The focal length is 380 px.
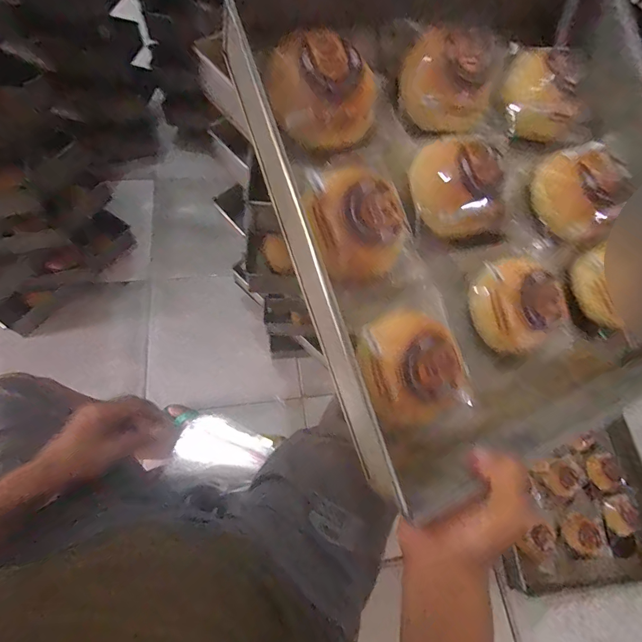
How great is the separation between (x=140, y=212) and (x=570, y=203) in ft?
3.75

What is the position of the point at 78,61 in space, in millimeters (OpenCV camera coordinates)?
(-650, -696, 1019)

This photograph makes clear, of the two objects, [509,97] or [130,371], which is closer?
[509,97]

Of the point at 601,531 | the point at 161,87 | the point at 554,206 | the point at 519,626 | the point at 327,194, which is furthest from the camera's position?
the point at 161,87

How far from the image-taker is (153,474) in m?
0.55

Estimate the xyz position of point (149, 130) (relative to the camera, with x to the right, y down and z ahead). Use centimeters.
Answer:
(-59.3, -65.9, 130.9)

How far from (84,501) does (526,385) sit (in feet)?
1.71

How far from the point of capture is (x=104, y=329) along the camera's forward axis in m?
1.07

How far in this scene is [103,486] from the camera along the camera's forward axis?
0.47m

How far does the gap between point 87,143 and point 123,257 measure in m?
0.40

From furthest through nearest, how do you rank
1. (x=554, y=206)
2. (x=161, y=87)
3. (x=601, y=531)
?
(x=161, y=87) → (x=601, y=531) → (x=554, y=206)

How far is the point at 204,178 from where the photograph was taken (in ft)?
4.07

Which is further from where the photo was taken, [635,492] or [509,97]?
[635,492]

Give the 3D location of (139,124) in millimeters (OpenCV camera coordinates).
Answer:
(-612, -662, 1276)

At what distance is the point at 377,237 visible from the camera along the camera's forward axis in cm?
31.2

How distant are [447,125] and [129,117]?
125.6 centimetres

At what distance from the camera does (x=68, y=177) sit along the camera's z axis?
1208mm

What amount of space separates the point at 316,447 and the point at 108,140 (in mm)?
1266

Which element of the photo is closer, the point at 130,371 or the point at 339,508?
the point at 339,508

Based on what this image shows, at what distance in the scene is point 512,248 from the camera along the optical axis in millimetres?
368

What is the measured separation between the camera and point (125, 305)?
3.566 ft

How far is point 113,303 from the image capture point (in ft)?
3.53

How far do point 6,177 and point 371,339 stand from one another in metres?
0.81
